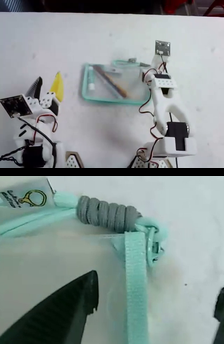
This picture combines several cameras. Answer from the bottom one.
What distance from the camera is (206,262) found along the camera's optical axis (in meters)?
0.17

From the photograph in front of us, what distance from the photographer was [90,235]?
0.17 meters

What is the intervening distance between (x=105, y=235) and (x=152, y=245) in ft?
0.10

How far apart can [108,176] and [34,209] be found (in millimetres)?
53

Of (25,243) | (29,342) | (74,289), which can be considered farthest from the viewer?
(25,243)

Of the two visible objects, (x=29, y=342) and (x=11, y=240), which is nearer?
(x=29, y=342)

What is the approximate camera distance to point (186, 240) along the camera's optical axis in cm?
16.9

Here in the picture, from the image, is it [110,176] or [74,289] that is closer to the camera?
[74,289]

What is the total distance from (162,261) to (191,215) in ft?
0.12

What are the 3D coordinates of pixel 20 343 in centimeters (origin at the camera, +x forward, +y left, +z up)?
(8.3, 2.7, -2.5)

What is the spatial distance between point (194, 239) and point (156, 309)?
0.165 ft

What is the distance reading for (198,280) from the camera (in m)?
0.17

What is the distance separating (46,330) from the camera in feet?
0.30

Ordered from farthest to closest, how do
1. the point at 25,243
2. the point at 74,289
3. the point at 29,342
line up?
the point at 25,243
the point at 74,289
the point at 29,342

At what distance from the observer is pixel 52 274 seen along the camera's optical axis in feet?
0.49

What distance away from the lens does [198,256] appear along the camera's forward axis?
168 mm

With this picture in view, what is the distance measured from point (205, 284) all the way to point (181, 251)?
2.5cm

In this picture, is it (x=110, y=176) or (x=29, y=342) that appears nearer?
(x=29, y=342)

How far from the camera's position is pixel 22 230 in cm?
16.4

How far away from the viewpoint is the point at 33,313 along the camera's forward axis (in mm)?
95

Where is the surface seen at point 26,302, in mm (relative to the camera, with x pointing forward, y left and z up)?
(150, 47, -23)

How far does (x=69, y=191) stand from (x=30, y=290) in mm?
69

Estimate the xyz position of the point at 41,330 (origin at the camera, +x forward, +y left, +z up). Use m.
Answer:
(0.090, 0.023, -0.023)
